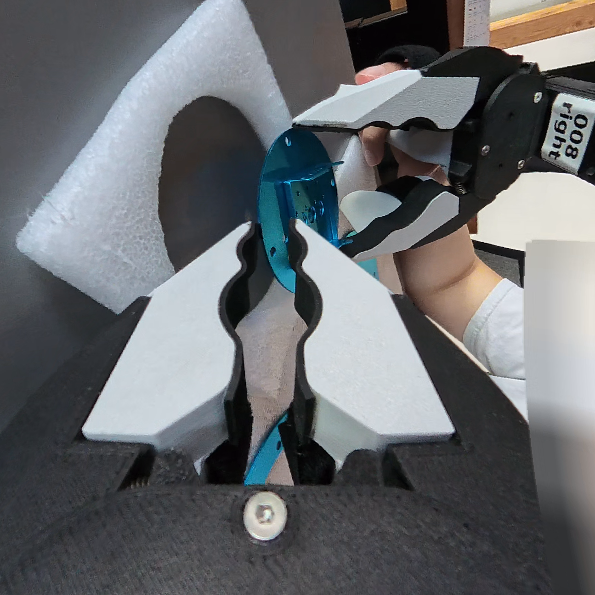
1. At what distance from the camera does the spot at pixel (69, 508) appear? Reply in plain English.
Around 5.7 cm.
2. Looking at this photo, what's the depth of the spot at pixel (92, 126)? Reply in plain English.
9.7 cm, roughly.
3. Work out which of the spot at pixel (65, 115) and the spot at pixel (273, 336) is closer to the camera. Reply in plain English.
That's the spot at pixel (65, 115).
